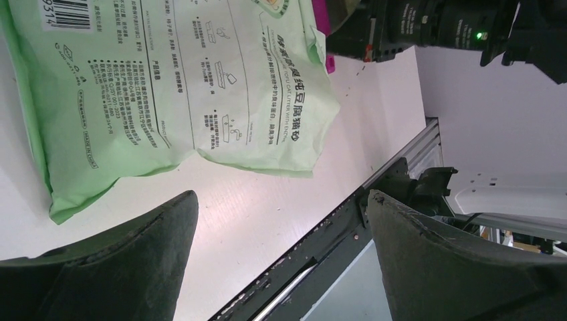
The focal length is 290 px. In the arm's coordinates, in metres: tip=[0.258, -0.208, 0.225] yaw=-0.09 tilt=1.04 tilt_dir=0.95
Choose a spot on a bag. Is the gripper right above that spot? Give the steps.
Bag: at (160, 79)
Spot straight below the gripper: (169, 174)
Offset right in the picture ≈ -0.022 m
Offset up in the picture ≈ 0.078 m
Picture right, in the arm's axes = (cos(yaw), sin(yaw)) = (cos(-0.09), sin(-0.09)) = (0.996, -0.090)
Picture up, in the arm's axes = (-sin(yaw), cos(yaw)) = (0.090, 0.996)
Move = offset right × picture right + offset up × picture up = -0.022 × (0.996, -0.090) + 0.078 × (0.090, 0.996) = (-0.015, 0.080) m
Goal = tip + move = (0.258, -0.208) + (-0.015, 0.080) = (0.243, -0.128) m
Length of the move = √((-0.015)² + 0.080²) = 0.081 m
Lined up (within 0.02 m)? 0.081 ≥ 0.02, so no
